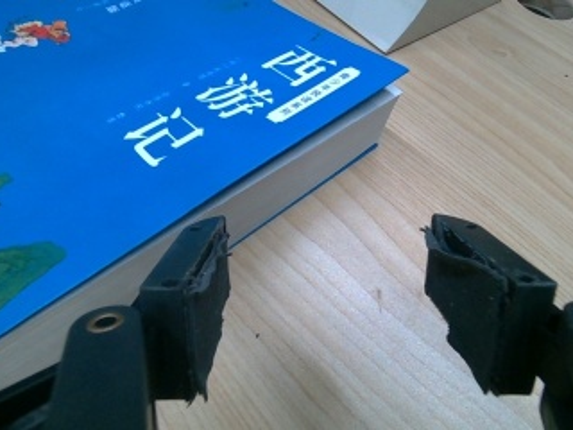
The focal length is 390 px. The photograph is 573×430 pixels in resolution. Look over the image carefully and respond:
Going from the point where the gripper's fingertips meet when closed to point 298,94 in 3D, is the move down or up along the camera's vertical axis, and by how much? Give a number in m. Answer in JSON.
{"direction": "up", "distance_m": 0.055}

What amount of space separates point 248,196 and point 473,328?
8.5cm

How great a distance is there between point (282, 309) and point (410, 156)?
105 millimetres

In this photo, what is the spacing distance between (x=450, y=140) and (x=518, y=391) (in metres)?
0.16

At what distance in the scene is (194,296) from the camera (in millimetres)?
70

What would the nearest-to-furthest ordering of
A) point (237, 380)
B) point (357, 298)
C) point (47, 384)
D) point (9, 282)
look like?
point (47, 384) < point (9, 282) < point (237, 380) < point (357, 298)

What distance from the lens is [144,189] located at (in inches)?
5.02

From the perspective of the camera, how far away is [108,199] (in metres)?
0.12

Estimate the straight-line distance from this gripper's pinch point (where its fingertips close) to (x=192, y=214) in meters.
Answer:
0.04

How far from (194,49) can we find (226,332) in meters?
0.12

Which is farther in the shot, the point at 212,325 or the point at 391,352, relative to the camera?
the point at 391,352

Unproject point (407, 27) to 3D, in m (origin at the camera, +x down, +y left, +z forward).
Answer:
(-0.113, -0.073, 0.232)

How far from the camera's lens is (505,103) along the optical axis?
0.751 feet

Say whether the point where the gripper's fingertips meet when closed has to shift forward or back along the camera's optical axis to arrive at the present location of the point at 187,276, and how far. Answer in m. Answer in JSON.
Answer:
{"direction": "back", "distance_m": 0.040}

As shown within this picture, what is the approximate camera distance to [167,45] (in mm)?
172

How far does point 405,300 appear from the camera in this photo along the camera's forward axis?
0.16 meters

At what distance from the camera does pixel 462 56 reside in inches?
9.84

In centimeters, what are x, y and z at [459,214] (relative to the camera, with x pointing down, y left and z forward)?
(0.0, -8.2, 18.1)

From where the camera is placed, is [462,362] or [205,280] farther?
[462,362]

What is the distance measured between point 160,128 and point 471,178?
15.0cm

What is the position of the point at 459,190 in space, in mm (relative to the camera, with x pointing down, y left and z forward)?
(-12, -85, 189)

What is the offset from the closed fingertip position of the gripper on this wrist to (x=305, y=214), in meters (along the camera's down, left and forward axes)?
(-0.007, 0.003, 0.060)

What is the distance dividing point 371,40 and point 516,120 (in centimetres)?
10.0

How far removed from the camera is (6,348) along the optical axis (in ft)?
0.34

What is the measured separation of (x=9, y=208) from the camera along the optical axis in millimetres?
122

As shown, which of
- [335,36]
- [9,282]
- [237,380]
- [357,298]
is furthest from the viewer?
[335,36]
